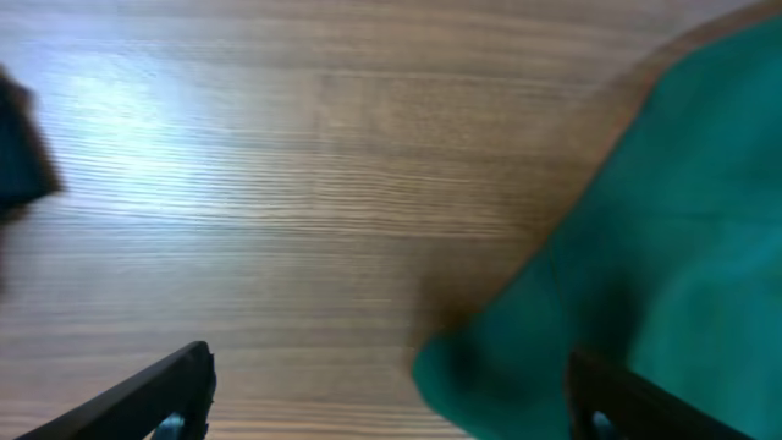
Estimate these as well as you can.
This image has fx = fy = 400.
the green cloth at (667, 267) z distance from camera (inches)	10.5
